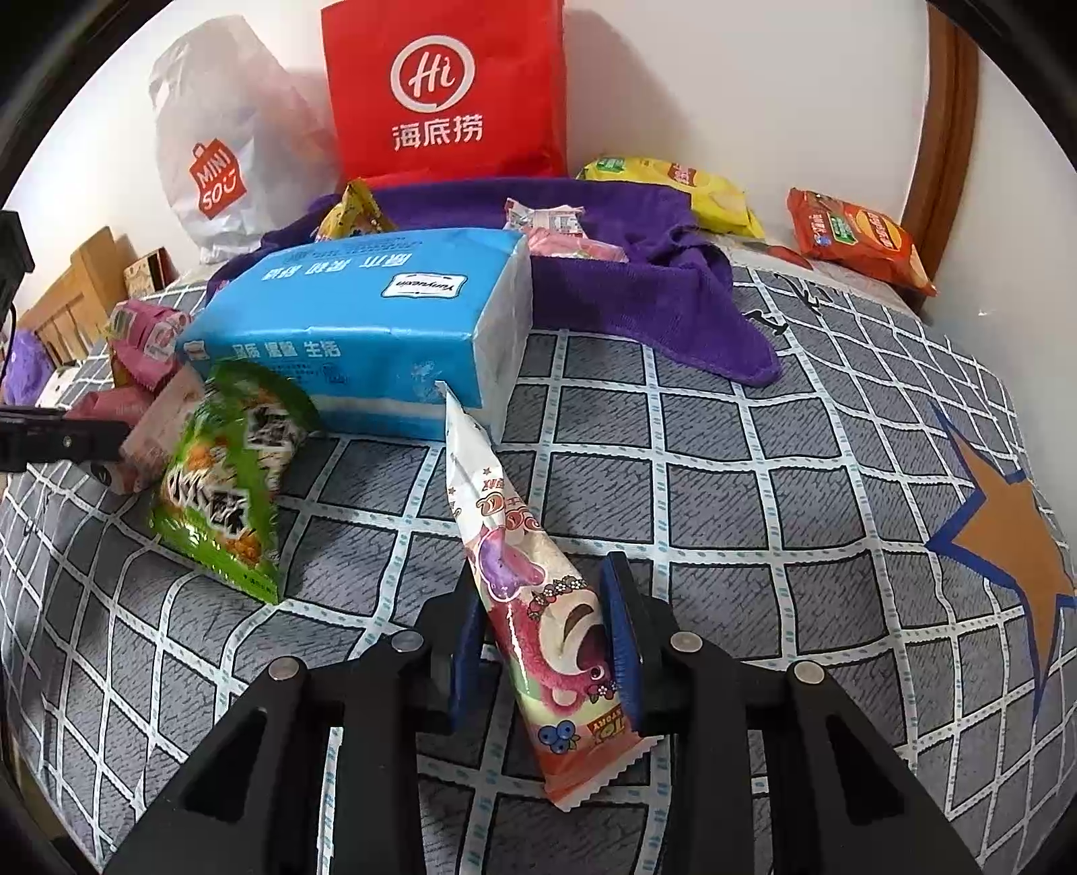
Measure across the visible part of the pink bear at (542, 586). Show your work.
Real size ≈ 2.4 cm
Edge pixels: (484, 606), (580, 574)
Size in the image = √((580 − 484)² + (606 − 574)²) = 101 px
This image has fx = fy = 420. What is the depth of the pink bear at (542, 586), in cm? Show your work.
Distance from the camera = focal length × real size ÷ size in the image = 420 × 2.4 ÷ 101 = 10.0 cm
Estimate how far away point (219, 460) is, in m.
0.104
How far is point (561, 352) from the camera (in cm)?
19.3
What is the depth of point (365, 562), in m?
0.125
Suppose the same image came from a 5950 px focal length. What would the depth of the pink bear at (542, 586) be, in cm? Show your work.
Distance from the camera = focal length × real size ÷ size in the image = 5950 × 2.4 ÷ 101 = 141.4 cm
